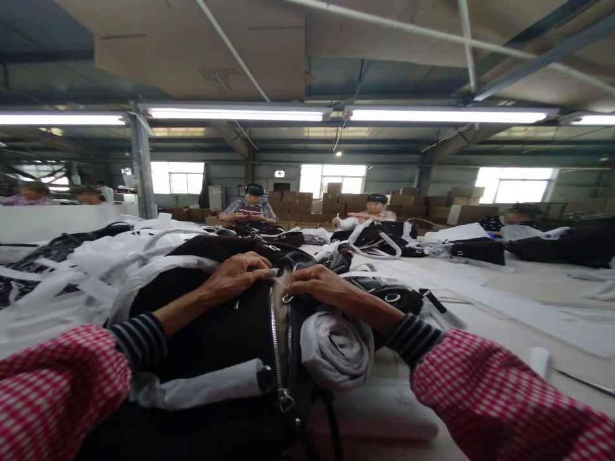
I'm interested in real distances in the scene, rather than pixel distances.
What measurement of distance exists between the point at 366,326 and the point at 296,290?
11.7 centimetres

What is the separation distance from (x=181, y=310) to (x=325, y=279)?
0.191 meters

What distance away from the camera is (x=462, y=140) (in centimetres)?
502.7

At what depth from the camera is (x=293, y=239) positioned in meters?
1.141

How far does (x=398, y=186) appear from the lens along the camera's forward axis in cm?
720.5

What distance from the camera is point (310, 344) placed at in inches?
8.72

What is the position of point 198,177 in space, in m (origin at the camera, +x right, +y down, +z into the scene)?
(-4.307, -2.761, 7.357)

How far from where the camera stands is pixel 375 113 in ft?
4.056

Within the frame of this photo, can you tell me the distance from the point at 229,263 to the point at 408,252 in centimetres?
106.6

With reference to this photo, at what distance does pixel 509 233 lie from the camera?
176.7cm

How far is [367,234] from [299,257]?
913 millimetres

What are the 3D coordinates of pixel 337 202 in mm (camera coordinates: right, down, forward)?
(843, -1120, 6048)

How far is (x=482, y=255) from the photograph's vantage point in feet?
3.653

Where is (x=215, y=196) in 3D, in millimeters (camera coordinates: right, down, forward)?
(-3218, -1556, 6587)

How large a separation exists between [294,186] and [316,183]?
2.479ft

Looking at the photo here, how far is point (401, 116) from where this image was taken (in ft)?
4.531

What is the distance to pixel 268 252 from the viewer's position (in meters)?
0.389
